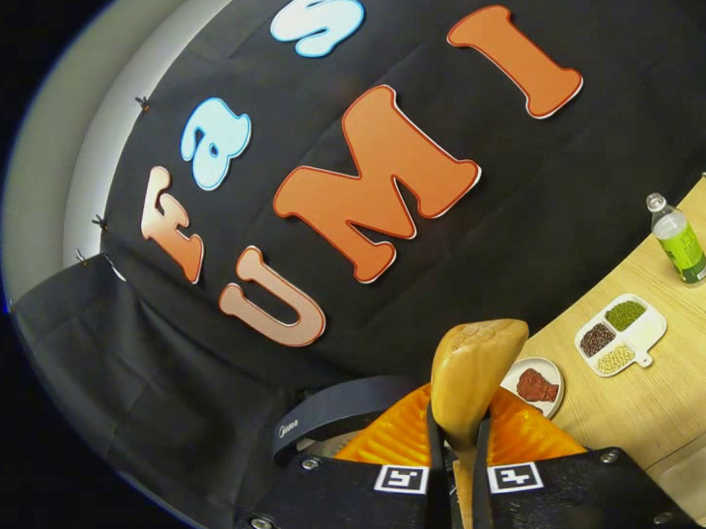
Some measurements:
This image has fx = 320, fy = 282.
Query: whether point [442, 425] is farther from the viewer than point [395, 289]
Return a boolean.
Result: False
Query: whether point [534, 153] is farther from the viewer than point [493, 266]
Return a boolean.
Result: False
Query: whether point [576, 85] is farther from the viewer than point [558, 310]
Return a boolean.
Result: False
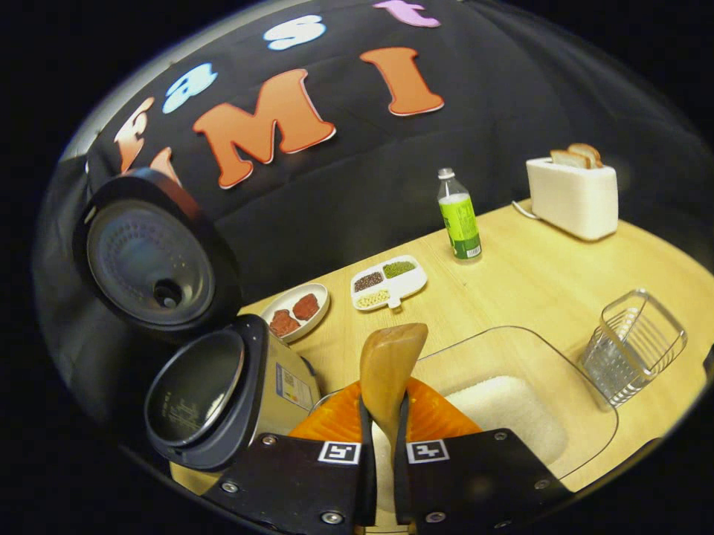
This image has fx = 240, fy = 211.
Query: whether point [263, 261] is farther from the viewer than point [404, 177]
Return a boolean.
Result: True
Query: whether point [189, 310] is farther from the viewer than point [483, 245]
Return a boolean.
Result: False
Query: whether point [564, 195] is farther from the viewer than point [430, 114]
Return a boolean.
Result: False
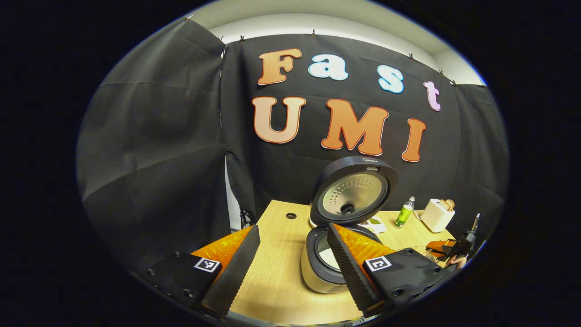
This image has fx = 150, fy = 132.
Query: whether point [310, 73] is farther from the viewer than point [278, 249]
Return a boolean.
Result: True
Query: whether point [340, 222] is farther from the viewer than point [292, 203]
Return a boolean.
Result: False
Query: whether point [269, 164] is farther from the viewer than point [389, 192]
Return a boolean.
Result: True
